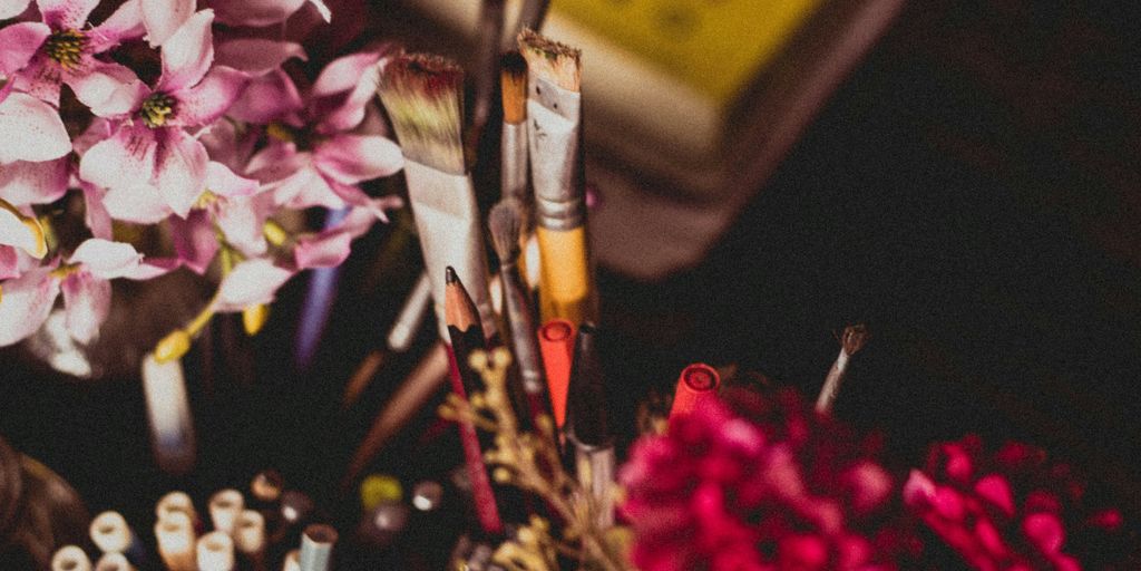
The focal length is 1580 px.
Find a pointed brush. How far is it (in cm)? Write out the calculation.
Pixel: (519, 307)
Opposite edges: (501, 202), (535, 419)
Apparent size = sqrt((535 - 501)^2 + (419 - 202)^2) = 220 px
True size: about 5.6 cm
Depth = focal length * true size / apparent size = 1580 * 5.6 / 220 = 40.2 cm
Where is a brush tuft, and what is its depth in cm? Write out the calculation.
Pixel: (426, 108)
Opposite edges: (408, 54), (447, 172)
Apparent size = sqrt((447 - 408)^2 + (172 - 54)^2) = 124 px
True size: about 2.9 cm
Depth = focal length * true size / apparent size = 1580 * 2.9 / 124 = 37.0 cm
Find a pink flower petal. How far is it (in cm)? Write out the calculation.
Pixel: (257, 54)
Opposite edges: (215, 56), (304, 54)
Apparent size = sqrt((304 - 215)^2 + (56 - 54)^2) = 89 px
True size: about 2.3 cm
Depth = focal length * true size / apparent size = 1580 * 2.3 / 89 = 40.8 cm
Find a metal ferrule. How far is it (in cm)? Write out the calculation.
Pixel: (449, 238)
Opposite edges: (429, 167), (486, 336)
Apparent size = sqrt((486 - 429)^2 + (336 - 167)^2) = 178 px
True size: about 4.6 cm
Depth = focal length * true size / apparent size = 1580 * 4.6 / 178 = 40.8 cm
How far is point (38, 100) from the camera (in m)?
0.367
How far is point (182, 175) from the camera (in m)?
0.382
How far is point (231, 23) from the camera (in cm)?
39.5
